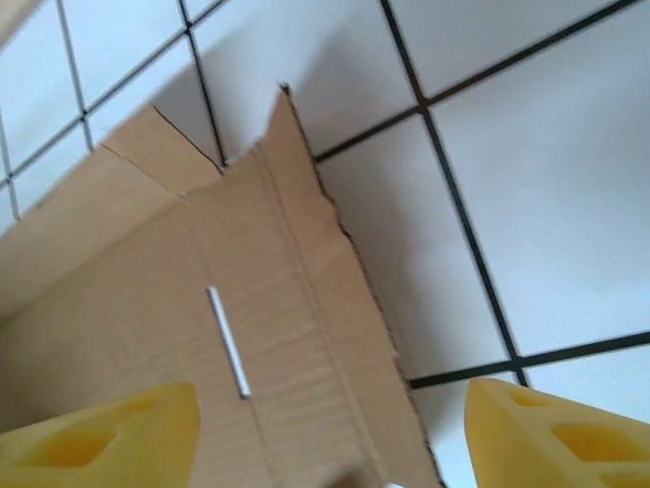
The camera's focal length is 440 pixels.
| farther from camera (point (184, 120) vs the sheet seen at (289, 293)) | point (184, 120) |
| farther from camera (point (589, 437) vs point (547, 257)) | point (547, 257) |
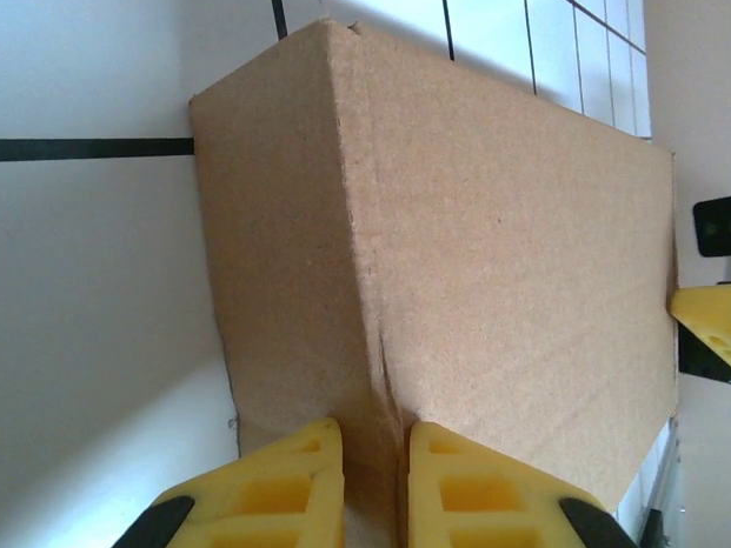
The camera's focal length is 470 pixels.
| farther from camera (the box seen at (483, 266) vs point (611, 299)) | point (611, 299) |
| farther from camera (point (503, 227) vs point (6, 207)) | point (503, 227) |
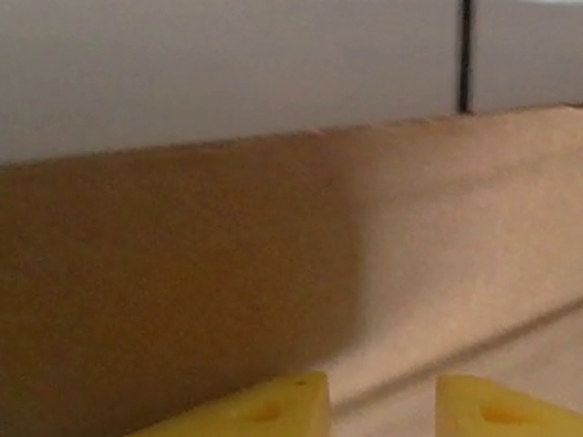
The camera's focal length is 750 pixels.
| farther from camera (the cardboard seen at (148, 265) vs point (383, 46)) | point (383, 46) |
| farther from camera (point (322, 36) vs point (565, 252)) | point (565, 252) |
